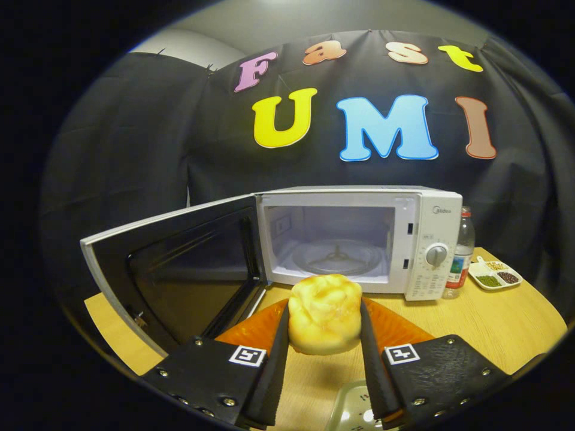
**Question:** Compared with the orange plate at x=399, y=329, is the turntable at x=337, y=257 closer to the camera? True or false?
**Answer:** False

**Question:** Are the camera and the microwave at x=356, y=239 separated by more than 100 cm? True or false?
**Answer:** False

**Question:** distance from camera to the spot at pixel x=292, y=315? (in centimeters) Answer in a sentence.
**Answer:** Relative to the camera, the spot at pixel x=292, y=315 sits at a depth of 11.3 cm.

**Question:** Depth estimate for the spot at pixel x=308, y=134, please. (in centimeters) Answer in a sentence.
**Answer:** The spot at pixel x=308, y=134 lies at roughly 67.3 cm from the camera.

**Question:** is the spot at pixel x=236, y=91 behind the spot at pixel x=293, y=121 depth-wise
True or false?
**Answer:** True

**Question:** Need depth of the spot at pixel x=396, y=325 from the camera. (in centimeters) Answer in a sentence.
**Answer:** The camera depth at the spot at pixel x=396, y=325 is 7.9 cm.

